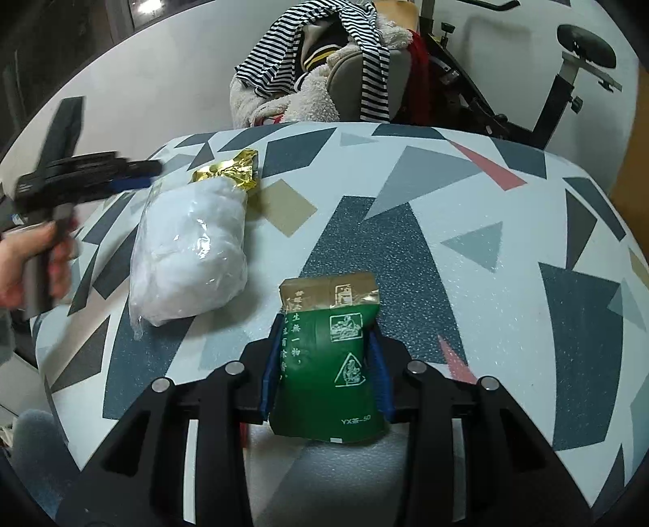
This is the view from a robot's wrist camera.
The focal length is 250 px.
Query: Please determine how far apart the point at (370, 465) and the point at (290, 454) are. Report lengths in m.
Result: 0.041 m.
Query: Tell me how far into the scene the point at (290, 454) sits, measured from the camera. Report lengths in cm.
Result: 9.8 cm.
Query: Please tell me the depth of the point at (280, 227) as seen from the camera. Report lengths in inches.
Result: 8.4 in.
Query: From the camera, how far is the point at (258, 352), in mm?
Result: 90 mm.
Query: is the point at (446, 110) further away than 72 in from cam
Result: No.
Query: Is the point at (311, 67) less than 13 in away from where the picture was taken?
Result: No.
